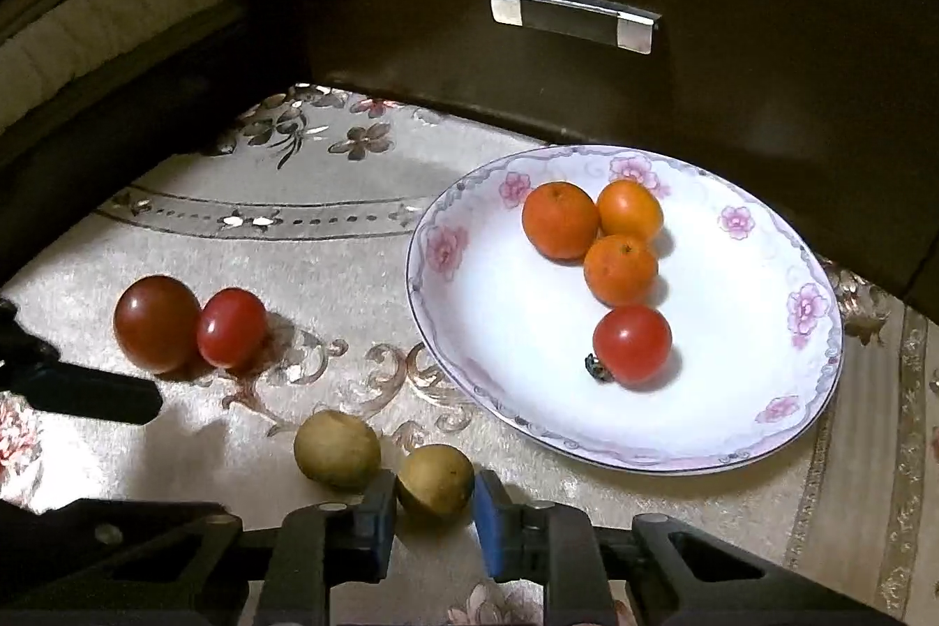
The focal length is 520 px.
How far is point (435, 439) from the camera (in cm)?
18.5
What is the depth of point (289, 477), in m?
0.178
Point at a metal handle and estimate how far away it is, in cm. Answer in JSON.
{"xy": [609, 23], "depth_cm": 20.1}
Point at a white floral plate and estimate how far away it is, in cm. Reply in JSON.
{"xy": [744, 297], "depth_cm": 20.1}
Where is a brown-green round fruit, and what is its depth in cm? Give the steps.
Position in the image: (337, 451)
Opposite edges: (295, 435), (380, 464)
Size in the image = √((380 - 295)² + (464 - 435)²) = 90 px
Actual size ≈ 3.0 cm
Distance = focal length · actual size / size in the image = 520 · 3.0 / 90 = 17.3 cm
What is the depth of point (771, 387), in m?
0.167
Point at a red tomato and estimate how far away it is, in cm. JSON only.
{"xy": [632, 338], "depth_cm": 17.1}
